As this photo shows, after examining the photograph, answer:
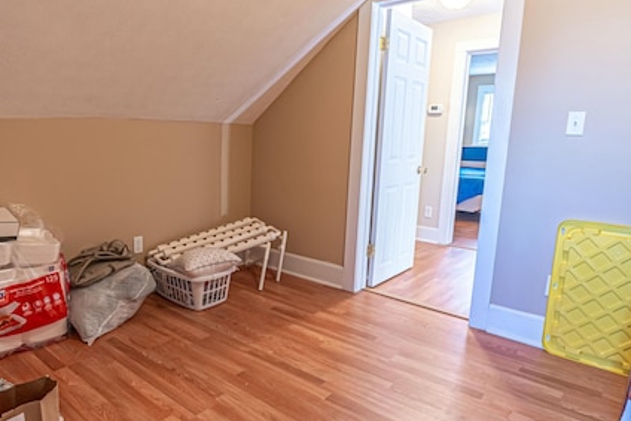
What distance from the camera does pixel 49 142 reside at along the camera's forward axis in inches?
86.7

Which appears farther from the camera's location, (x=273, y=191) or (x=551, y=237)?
(x=273, y=191)

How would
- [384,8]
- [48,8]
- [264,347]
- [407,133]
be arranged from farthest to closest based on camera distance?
[407,133] > [384,8] > [264,347] > [48,8]

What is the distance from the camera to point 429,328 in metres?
2.67

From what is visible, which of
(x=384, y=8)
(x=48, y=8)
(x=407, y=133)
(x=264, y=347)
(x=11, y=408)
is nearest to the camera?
(x=11, y=408)

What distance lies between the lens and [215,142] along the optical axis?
3200 millimetres

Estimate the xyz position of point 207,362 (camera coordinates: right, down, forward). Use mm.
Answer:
(-542, 750, 2060)

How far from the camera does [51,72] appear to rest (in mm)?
1900

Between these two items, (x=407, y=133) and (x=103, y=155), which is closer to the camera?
(x=103, y=155)

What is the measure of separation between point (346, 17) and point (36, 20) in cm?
188

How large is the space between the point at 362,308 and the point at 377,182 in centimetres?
87

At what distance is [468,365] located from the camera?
7.47ft

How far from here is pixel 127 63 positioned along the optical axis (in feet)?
6.99

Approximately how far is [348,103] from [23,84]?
1.97 meters

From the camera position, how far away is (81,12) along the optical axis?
1699mm

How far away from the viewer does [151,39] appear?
2.07 m

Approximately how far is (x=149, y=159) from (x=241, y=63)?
2.94 ft

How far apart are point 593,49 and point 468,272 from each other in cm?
202

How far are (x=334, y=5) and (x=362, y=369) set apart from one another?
2.11 metres

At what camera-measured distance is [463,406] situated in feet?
6.35

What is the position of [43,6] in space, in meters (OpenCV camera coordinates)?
(-1.11, -0.84, 1.57)

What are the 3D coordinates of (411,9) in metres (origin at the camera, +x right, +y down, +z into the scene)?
(0.83, -1.82, 3.96)
